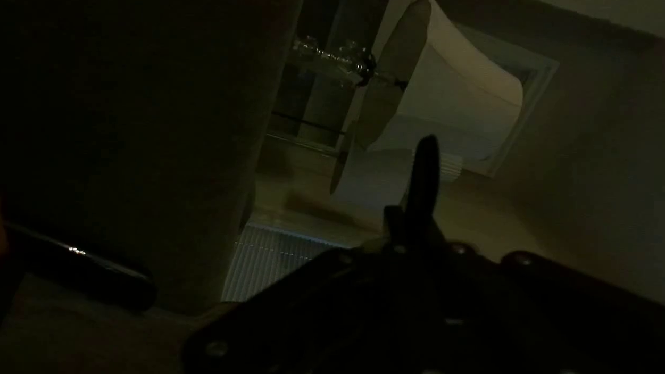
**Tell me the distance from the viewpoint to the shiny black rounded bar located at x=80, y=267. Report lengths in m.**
0.365 m.

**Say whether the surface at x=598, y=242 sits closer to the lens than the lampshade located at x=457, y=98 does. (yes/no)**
no

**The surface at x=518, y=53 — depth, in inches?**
About 84.3 in.

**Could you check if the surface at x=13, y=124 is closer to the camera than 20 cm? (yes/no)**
no

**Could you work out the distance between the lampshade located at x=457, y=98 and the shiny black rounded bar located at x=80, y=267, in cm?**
Estimated: 94.3 cm.

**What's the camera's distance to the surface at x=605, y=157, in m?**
It's roughly 2.120 m from the lens.

